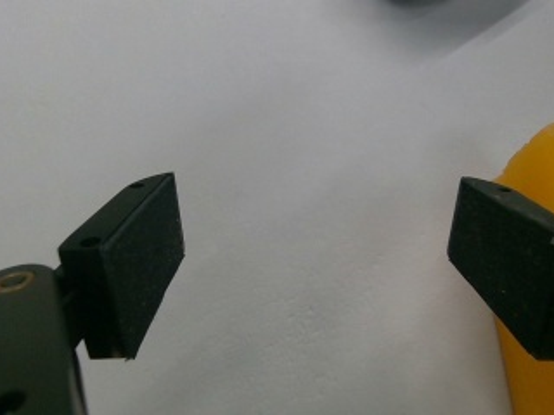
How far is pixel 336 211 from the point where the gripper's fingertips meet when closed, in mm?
81

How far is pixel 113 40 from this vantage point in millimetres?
238

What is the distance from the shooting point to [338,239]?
17.9 centimetres

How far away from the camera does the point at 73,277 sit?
2.90 inches

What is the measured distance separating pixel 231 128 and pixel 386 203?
0.304 feet

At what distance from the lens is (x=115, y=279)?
0.07 meters

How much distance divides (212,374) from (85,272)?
0.334ft

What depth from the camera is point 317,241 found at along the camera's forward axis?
0.588ft

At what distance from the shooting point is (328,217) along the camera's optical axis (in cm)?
18.4

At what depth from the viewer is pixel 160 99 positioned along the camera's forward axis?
0.22 m

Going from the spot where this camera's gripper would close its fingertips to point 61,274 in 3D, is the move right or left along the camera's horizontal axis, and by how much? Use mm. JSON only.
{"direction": "left", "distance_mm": 52}

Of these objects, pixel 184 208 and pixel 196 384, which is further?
pixel 184 208

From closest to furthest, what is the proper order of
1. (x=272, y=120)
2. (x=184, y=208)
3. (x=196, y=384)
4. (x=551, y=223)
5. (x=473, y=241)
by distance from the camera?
(x=551, y=223)
(x=473, y=241)
(x=196, y=384)
(x=184, y=208)
(x=272, y=120)

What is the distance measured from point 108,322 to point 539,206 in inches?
3.80

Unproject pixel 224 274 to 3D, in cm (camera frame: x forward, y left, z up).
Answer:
(17.4, 2.4, -3.1)

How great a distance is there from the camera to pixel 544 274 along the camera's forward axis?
73 mm

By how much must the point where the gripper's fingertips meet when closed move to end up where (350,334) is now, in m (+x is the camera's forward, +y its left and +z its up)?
(0.054, -0.023, -0.060)

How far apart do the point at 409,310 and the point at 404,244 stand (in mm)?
31

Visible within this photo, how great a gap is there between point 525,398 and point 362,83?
17.1cm

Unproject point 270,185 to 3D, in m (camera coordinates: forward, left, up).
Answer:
(0.192, 0.003, 0.011)

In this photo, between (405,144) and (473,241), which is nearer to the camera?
(473,241)

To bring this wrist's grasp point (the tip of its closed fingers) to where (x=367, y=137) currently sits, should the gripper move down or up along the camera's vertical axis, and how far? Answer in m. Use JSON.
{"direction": "up", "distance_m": 0.034}

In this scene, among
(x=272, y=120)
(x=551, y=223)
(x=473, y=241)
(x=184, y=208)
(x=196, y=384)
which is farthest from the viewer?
(x=272, y=120)

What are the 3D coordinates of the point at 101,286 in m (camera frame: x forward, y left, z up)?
(0.074, 0.034, -0.015)

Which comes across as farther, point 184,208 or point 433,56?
point 433,56

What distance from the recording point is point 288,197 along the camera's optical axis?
189 millimetres

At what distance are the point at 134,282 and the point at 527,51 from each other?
0.26 metres
